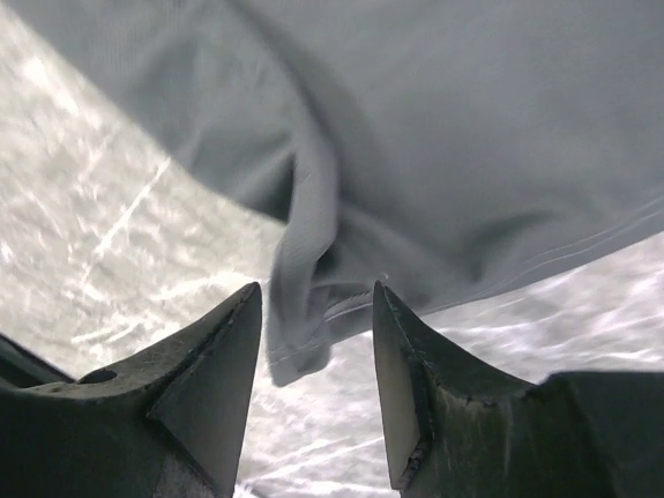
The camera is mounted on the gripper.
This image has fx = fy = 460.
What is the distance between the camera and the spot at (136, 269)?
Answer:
About 211 mm.
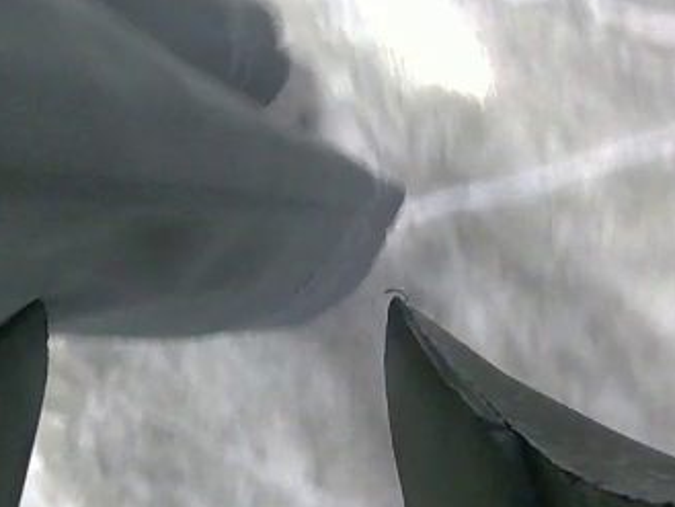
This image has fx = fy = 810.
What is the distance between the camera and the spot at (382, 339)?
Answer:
About 219 mm.
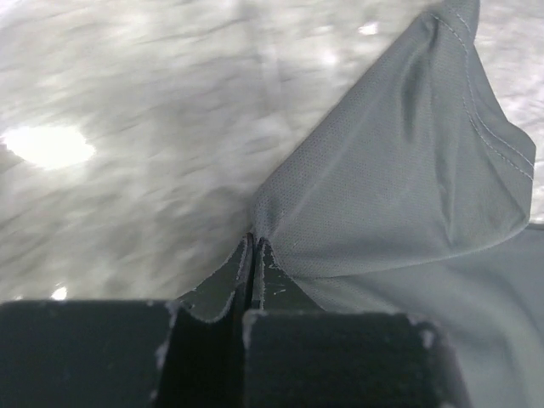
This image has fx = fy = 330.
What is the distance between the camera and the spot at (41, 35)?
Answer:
About 110 mm.
